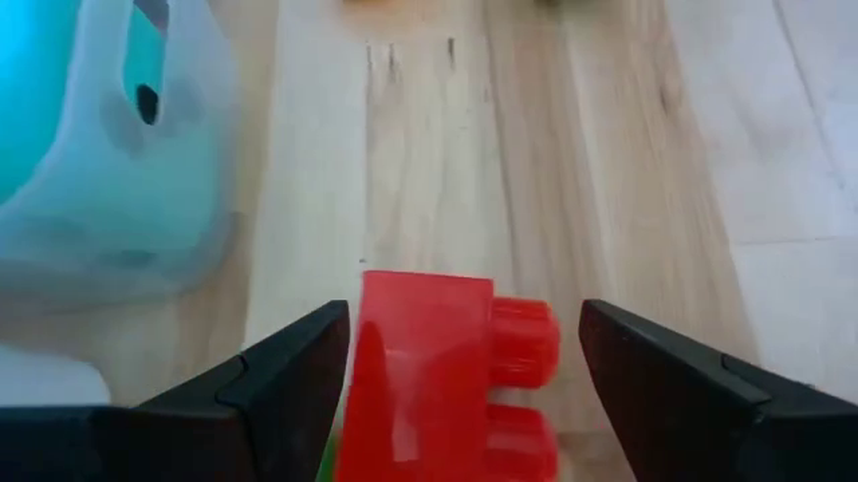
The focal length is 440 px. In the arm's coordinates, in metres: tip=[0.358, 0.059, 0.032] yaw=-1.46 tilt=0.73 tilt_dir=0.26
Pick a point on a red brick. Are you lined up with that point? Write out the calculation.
Red brick: pixel (443, 382)
Spot straight below the gripper: (474, 327)
Error right in the image ≈ -0.009 m
Error up in the image ≈ -0.014 m
Image right, in the arm's axes = (cos(yaw), sin(yaw)) = (cos(-1.46), sin(-1.46)) = (0.111, -0.994)
Image up, in the arm's axes = (-sin(yaw), cos(yaw)) = (0.994, 0.111)
Move = error right × image right + error up × image up = -0.009 × (0.111, -0.994) + (-0.014) × (0.994, 0.111) = (-0.015, 0.007) m
New position = tip + move = (0.358, 0.059) + (-0.015, 0.007) = (0.343, 0.066) m
Length of the move = √((-0.015)² + 0.007²) = 0.017 m
Lined up (within 0.02 m)? 0.017 < 0.02, so yes
